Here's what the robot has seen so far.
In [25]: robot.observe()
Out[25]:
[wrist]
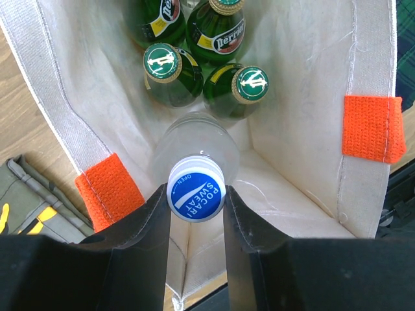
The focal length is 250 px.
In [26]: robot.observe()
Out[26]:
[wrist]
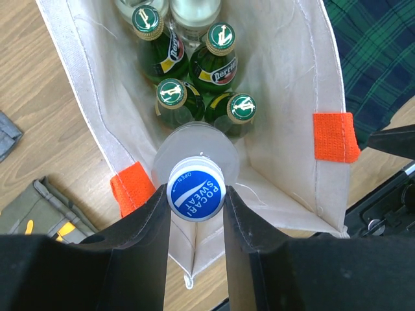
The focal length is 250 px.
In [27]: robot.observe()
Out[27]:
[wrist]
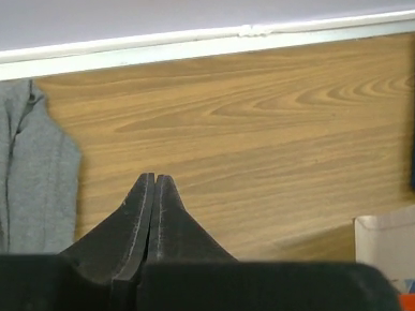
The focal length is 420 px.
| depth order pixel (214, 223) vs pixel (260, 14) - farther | Pixel (260, 14). |
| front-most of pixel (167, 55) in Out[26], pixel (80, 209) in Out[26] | Pixel (167, 55) in Out[26]. |
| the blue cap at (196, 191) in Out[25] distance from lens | 4.8 inches. |
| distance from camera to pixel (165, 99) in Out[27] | 16.8 inches. |
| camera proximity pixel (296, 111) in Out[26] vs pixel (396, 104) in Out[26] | Pixel (296, 111) in Out[26]. |
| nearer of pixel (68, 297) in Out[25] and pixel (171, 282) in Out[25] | Pixel (68, 297) in Out[25]. |
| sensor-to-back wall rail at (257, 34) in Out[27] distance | 18.6 inches. |
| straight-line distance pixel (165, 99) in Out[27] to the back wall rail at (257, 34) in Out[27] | 5.3 inches. |
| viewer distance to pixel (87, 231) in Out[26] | 15.7 inches. |
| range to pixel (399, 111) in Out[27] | 18.0 inches. |
